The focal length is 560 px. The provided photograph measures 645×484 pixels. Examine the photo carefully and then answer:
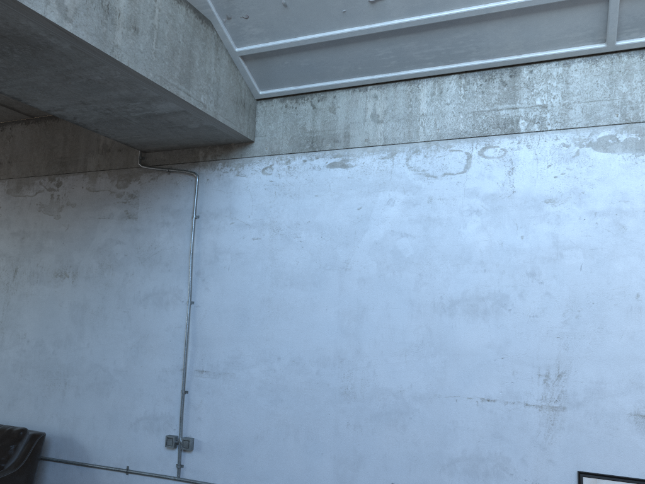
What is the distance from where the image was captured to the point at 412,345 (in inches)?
148

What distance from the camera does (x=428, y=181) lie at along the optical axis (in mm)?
3871

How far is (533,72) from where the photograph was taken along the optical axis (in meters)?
3.70

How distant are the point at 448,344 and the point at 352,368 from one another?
2.28 feet

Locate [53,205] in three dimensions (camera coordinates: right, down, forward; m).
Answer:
(-2.51, -0.34, 5.22)

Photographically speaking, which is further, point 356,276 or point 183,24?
point 356,276

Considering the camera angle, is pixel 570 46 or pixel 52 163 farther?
pixel 52 163

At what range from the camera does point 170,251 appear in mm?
4639

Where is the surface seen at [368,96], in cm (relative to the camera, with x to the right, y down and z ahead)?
(34, -107, 413)

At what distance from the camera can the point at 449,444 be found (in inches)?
141

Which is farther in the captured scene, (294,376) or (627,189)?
(294,376)

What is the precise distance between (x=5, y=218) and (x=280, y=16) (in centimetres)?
351

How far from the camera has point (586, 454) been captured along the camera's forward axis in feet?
10.8

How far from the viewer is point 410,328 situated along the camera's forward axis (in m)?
3.79

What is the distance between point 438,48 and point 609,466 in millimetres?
2797

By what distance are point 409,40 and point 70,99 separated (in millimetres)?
2286

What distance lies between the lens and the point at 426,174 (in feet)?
12.7

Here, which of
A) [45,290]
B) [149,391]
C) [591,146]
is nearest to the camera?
[591,146]

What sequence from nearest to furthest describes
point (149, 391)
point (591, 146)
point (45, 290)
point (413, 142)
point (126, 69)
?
point (126, 69) < point (591, 146) < point (413, 142) < point (149, 391) < point (45, 290)

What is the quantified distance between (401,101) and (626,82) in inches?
56.3

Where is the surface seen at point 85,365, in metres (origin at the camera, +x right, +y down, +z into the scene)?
(-2.05, 1.06, 4.83)

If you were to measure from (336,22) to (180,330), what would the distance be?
8.60ft

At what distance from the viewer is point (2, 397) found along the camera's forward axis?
515 centimetres
